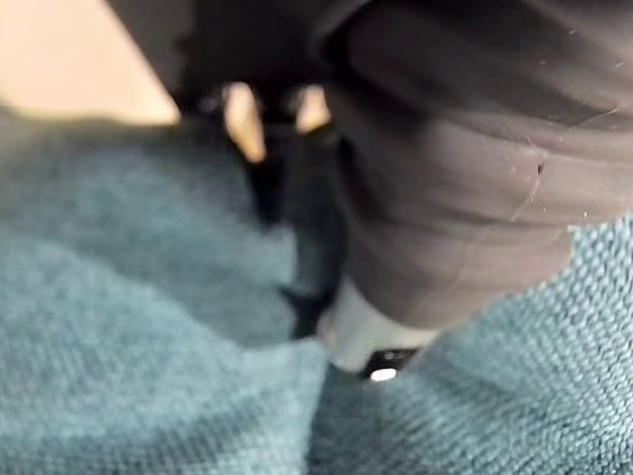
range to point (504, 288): 71 millimeters
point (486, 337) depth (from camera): 94 millimeters
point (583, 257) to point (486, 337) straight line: 29 millimeters
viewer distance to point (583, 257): 87 millimeters
